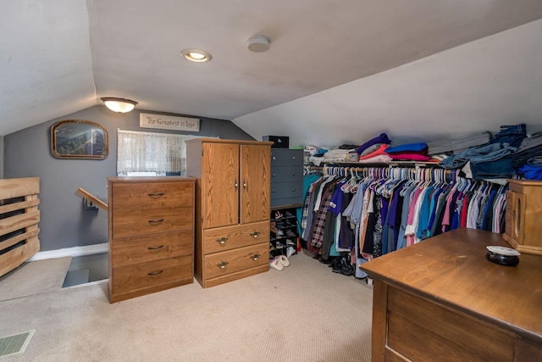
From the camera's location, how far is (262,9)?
1.38 metres

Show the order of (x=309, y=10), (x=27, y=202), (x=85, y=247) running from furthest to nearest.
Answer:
(x=85, y=247)
(x=27, y=202)
(x=309, y=10)

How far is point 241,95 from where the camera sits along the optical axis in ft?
10.2

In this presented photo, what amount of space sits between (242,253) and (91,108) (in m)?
2.88

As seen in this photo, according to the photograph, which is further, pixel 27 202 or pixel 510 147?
pixel 27 202

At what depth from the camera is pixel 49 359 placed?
5.69 feet

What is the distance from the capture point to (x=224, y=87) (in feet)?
9.22

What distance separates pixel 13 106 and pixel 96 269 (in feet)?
7.07

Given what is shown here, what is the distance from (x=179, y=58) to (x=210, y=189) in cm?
123

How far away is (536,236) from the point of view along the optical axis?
132cm

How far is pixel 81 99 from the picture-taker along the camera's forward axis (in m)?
3.06

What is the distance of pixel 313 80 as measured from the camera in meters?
2.57

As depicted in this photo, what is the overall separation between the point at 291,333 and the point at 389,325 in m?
1.17

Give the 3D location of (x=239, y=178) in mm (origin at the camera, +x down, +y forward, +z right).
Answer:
(-27, 2887, -342)

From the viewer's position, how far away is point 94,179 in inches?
147

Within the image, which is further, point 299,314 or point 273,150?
point 273,150

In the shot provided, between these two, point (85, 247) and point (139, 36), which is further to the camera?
point (85, 247)

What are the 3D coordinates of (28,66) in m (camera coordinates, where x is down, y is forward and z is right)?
(-0.74, 1.74, -1.58)

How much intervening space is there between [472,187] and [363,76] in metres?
1.35

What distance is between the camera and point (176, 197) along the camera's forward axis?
2.67 metres

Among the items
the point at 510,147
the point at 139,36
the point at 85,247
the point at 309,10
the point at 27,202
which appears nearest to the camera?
the point at 309,10

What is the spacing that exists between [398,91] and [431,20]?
0.98 meters

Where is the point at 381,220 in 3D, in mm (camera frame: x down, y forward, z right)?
(409, 2750, 1135)
